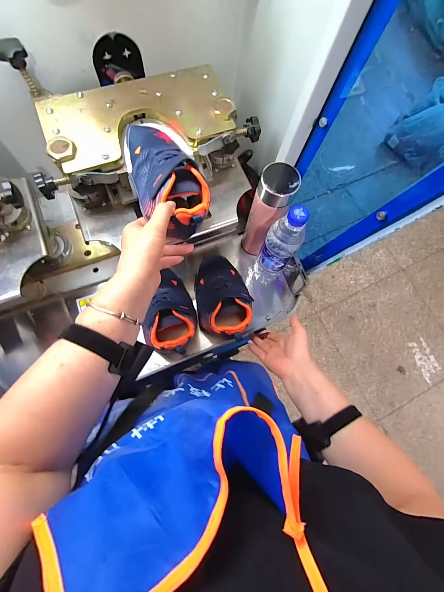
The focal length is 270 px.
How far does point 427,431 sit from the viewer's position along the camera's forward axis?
1.34 meters

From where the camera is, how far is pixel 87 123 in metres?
0.39

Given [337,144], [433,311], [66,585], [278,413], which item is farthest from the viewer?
[337,144]

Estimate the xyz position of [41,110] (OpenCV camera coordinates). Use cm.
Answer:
(-26.7, -27.5, 39.3)

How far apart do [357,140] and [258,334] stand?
1.99m

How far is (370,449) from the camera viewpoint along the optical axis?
35.8 cm

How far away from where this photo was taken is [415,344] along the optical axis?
1.47m

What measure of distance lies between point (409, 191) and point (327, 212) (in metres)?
1.52

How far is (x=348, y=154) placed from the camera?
6.367 ft

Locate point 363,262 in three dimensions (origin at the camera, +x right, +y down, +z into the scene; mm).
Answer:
(839, -197, 1572)

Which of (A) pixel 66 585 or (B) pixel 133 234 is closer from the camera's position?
(A) pixel 66 585

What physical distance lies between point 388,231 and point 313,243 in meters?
0.94

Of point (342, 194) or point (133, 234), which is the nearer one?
point (133, 234)

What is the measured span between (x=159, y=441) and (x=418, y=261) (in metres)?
1.88

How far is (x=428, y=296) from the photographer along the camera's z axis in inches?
61.56

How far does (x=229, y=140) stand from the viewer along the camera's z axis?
405mm

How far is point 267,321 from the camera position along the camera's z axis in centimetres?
58.6

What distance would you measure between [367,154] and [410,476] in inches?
84.33

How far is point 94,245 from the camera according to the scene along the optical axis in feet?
1.90

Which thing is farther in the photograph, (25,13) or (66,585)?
(25,13)

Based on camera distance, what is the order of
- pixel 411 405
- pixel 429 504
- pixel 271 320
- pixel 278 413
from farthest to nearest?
pixel 411 405 > pixel 271 320 > pixel 278 413 > pixel 429 504

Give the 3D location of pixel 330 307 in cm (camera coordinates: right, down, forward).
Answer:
(59.9, 6.5, 146.9)

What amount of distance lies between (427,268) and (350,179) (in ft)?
2.46
